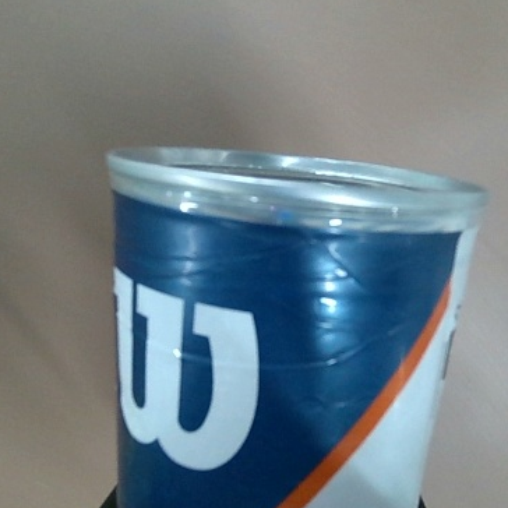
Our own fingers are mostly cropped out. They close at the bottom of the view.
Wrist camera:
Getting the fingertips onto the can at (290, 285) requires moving 8 mm to the right, 70 mm up and 65 mm back.
